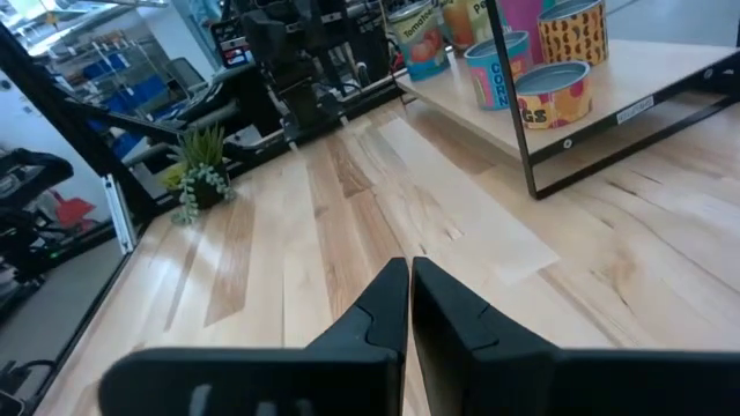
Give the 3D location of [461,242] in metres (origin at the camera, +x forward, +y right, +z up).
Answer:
(0.322, 0.072, -0.029)

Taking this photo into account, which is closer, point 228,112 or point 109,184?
point 109,184

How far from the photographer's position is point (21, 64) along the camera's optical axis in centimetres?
57.6

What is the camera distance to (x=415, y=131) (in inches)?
21.67

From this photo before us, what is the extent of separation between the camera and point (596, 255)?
0.26m

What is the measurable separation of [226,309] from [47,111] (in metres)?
0.52

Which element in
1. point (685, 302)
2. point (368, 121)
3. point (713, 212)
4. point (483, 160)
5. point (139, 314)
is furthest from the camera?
point (368, 121)

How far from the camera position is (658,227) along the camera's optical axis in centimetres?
25.5

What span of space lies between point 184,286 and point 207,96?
31.60 inches

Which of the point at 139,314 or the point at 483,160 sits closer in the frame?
the point at 483,160

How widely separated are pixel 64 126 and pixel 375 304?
779mm

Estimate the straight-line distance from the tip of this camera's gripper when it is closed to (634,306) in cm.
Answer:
18.3

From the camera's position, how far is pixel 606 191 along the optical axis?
0.30 meters

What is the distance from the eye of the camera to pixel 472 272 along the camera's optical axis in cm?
29.1

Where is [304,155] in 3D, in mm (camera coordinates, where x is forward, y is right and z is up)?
(656, -128, 93)

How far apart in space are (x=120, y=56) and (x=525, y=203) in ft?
11.17

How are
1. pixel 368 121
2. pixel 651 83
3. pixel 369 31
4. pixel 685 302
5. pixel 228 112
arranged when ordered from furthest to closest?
pixel 228 112, pixel 368 121, pixel 369 31, pixel 651 83, pixel 685 302

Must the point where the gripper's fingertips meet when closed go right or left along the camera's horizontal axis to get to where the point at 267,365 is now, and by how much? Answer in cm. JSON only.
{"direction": "left", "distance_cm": 2.0}

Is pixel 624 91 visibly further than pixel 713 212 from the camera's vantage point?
Yes

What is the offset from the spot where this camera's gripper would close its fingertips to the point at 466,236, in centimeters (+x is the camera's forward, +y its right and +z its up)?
(21.7, 6.7, -0.6)

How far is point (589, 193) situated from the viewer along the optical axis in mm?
307

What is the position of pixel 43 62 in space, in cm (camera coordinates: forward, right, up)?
(60.2, -54.4, 23.7)

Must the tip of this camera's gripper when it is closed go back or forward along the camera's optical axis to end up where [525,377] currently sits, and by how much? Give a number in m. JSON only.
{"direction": "back", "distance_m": 0.067}

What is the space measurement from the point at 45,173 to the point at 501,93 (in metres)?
0.83

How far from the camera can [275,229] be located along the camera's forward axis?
479 mm

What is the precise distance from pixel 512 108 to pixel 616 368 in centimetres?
28.1

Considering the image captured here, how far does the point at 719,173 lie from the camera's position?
26.9cm
